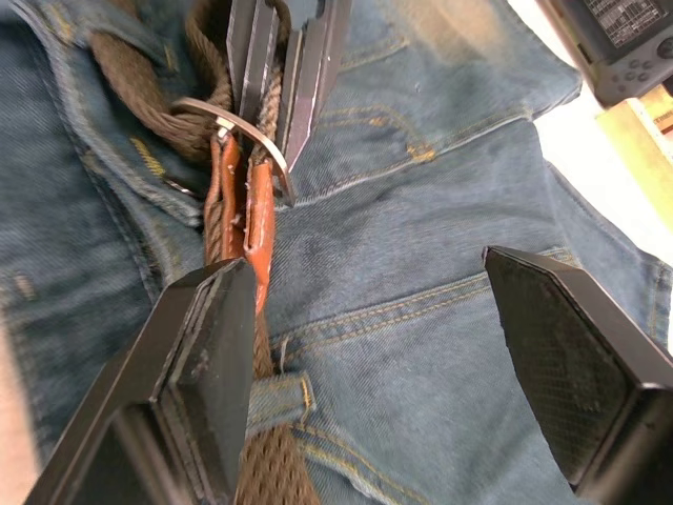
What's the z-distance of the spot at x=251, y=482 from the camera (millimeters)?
about 117 mm
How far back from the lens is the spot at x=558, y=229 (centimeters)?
about 26.3 cm
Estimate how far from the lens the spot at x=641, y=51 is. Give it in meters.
about 0.423 m
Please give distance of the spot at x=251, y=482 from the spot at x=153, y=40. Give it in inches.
about 5.8 in
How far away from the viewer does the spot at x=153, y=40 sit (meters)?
about 0.145 m
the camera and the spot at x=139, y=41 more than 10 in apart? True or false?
false
